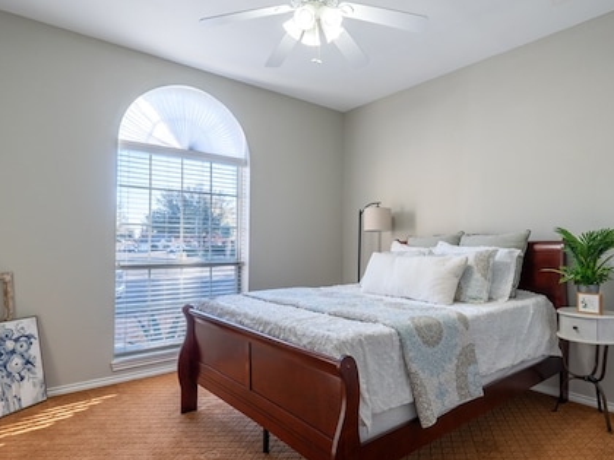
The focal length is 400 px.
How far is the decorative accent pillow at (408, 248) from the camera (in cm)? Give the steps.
Edge pixels: (390, 245), (431, 251)
Physical span ~ 36.9 cm
Span in the image = sqrt((431 - 390)**2 + (251 - 245)**2) = 41 px
Distance = focal length * physical span / span in the image = 400 * 36.9 / 41 = 360.0 cm
